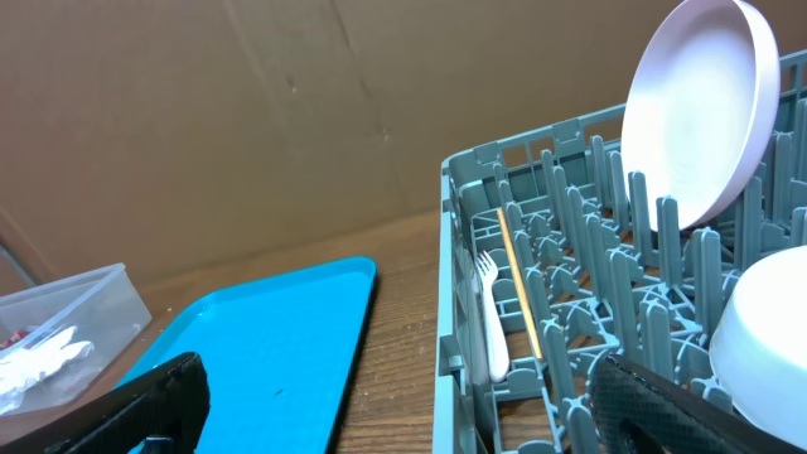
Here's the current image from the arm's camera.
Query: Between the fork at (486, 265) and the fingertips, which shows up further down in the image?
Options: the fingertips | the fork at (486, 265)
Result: the fingertips
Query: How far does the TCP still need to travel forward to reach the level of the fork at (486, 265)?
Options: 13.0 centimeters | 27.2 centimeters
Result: 27.2 centimeters
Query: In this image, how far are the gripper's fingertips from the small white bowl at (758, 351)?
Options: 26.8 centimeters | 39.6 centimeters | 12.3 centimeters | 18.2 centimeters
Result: 18.2 centimeters
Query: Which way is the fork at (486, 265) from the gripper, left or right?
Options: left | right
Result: right
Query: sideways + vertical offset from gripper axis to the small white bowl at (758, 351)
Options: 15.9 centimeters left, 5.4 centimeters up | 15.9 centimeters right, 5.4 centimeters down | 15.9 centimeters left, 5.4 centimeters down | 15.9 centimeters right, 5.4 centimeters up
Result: 15.9 centimeters right, 5.4 centimeters down
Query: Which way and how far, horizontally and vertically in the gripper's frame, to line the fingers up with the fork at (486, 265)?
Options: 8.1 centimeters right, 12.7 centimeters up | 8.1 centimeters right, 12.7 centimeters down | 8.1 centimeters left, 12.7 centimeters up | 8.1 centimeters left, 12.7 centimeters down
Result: 8.1 centimeters right, 12.7 centimeters down
